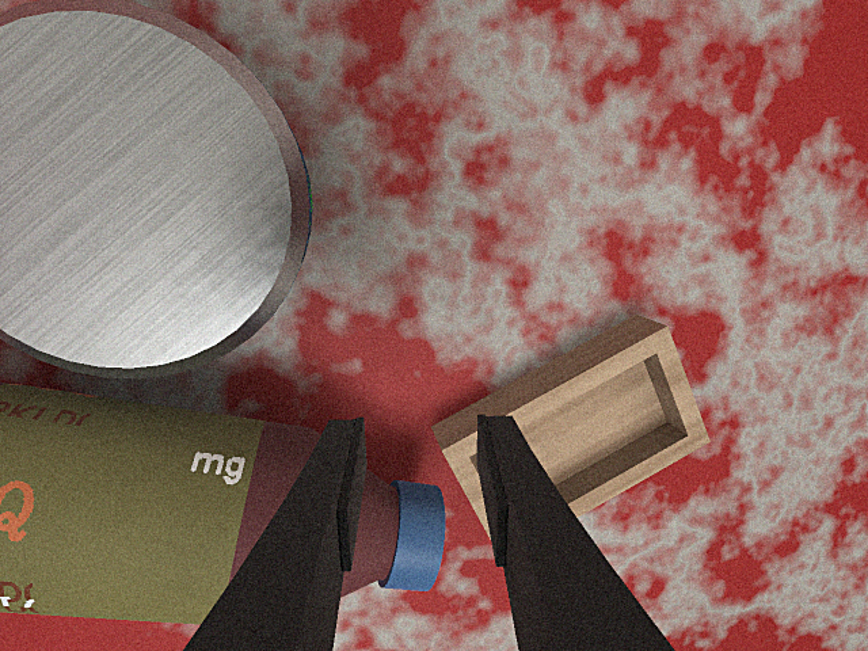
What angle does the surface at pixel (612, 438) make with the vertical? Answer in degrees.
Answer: 90 degrees
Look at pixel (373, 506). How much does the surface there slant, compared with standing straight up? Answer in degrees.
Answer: 31 degrees
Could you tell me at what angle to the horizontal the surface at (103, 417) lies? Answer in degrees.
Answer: 79 degrees
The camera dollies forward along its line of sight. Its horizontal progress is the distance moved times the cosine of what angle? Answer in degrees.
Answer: 73 degrees
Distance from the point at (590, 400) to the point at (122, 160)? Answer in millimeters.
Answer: 153 millimetres
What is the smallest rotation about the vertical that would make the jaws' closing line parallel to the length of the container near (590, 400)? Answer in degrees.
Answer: 26 degrees
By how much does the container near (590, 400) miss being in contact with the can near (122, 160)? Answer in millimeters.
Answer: 66 millimetres
